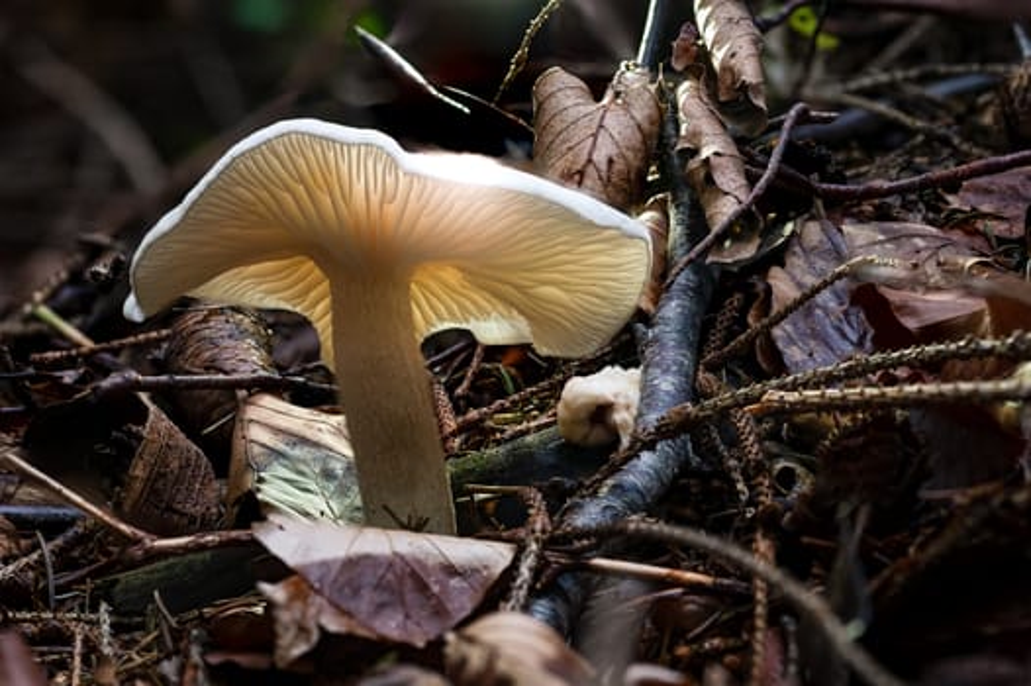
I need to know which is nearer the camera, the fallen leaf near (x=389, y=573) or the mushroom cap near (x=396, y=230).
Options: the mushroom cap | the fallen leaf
the fallen leaf
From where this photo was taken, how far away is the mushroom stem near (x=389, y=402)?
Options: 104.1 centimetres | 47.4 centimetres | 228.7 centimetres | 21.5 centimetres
21.5 centimetres
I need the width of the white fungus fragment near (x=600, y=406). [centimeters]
1.1 centimetres
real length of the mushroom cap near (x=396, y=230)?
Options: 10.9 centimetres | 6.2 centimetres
6.2 centimetres
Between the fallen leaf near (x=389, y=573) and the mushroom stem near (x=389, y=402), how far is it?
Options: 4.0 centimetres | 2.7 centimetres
4.0 centimetres
